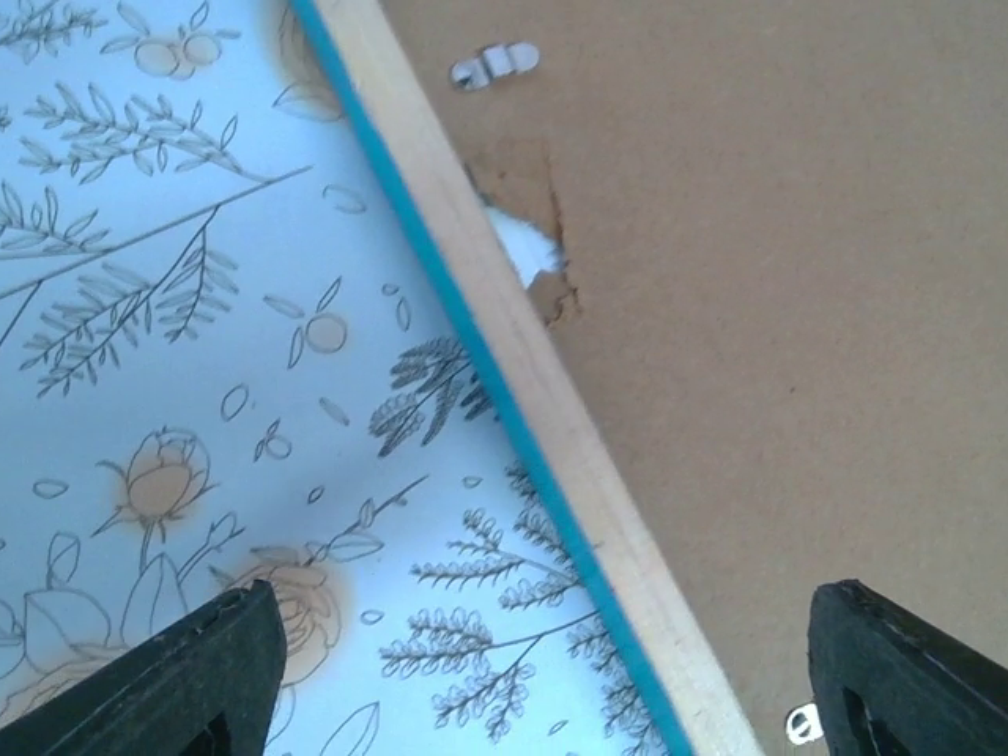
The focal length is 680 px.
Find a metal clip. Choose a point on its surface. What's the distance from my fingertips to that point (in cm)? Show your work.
Where the fingertips would meet: at (543, 622), depth: about 9.5 cm
Metal clip: at (501, 62), depth: about 17.0 cm
Ahead = object depth - fingertip depth = 17.0 - 9.5 = 7.5 cm
Right of the fingertips: about -0.9 cm
Down from the fingertips: about -11.3 cm
Distance = sqrt(ahead^2 + right^2 + down^2) = sqrt(7.5^2 + (-0.9)^2 + (-11.3)^2) = 13.6 cm
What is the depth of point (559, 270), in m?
0.168
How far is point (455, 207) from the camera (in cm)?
15.5
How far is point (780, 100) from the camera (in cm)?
20.4
